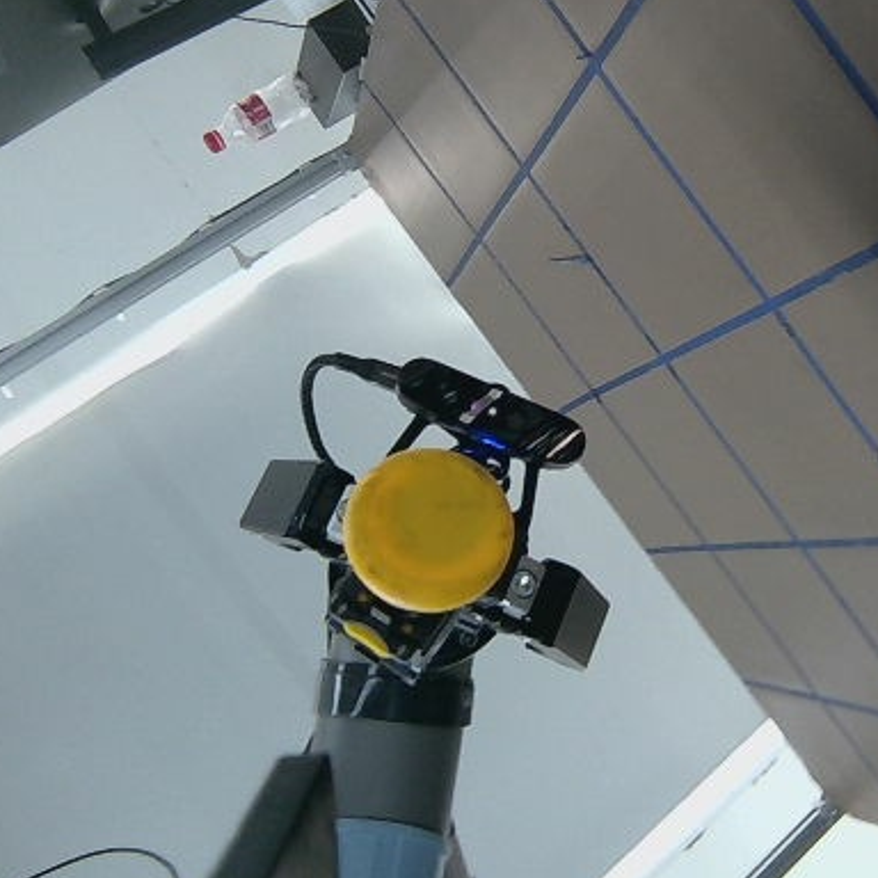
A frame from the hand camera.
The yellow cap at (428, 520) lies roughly 14.1 cm from the fingertips.
